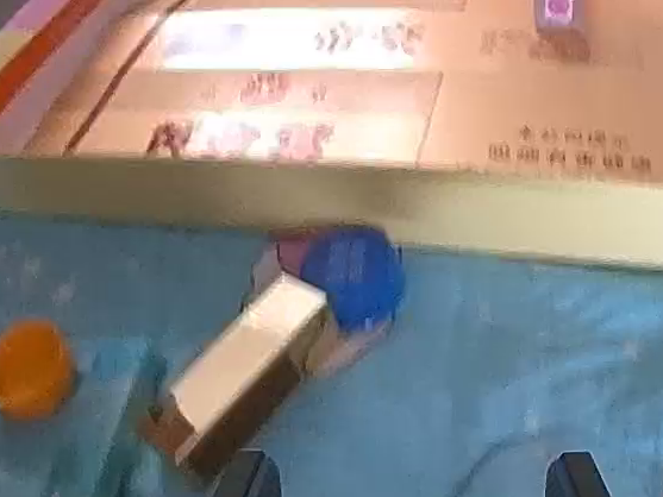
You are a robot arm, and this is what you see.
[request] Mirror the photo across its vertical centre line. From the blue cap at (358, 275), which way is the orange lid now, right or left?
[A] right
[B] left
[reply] A
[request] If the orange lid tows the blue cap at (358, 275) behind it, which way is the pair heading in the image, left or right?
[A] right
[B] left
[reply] B
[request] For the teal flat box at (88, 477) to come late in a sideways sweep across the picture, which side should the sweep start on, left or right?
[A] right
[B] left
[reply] A
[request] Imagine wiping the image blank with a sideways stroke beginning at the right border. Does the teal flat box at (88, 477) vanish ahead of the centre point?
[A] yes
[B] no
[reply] B
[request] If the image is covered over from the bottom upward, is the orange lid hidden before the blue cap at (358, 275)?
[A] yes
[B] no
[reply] A
